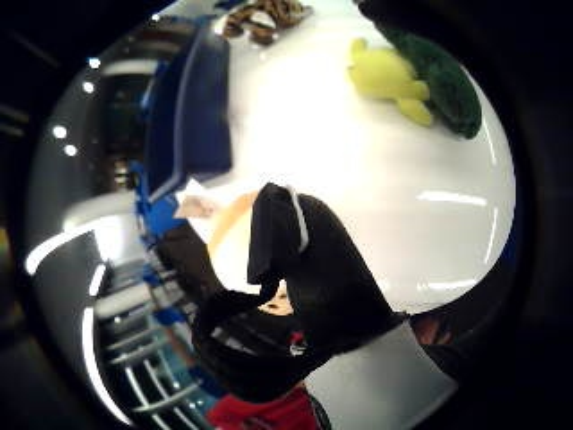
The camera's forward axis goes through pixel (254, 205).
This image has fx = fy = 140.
**Let me know the depth of the point at 366,131.**
0.10 metres

**How far does the camera sit from the point at 190,108?**
0.15 metres

**Answer this for the image: the point at 179,146 closer to the camera than the point at 217,137? Reply YES or NO.**
YES

**Can you tell me which is farther away, the point at 265,88 or the point at 303,90?**
the point at 265,88

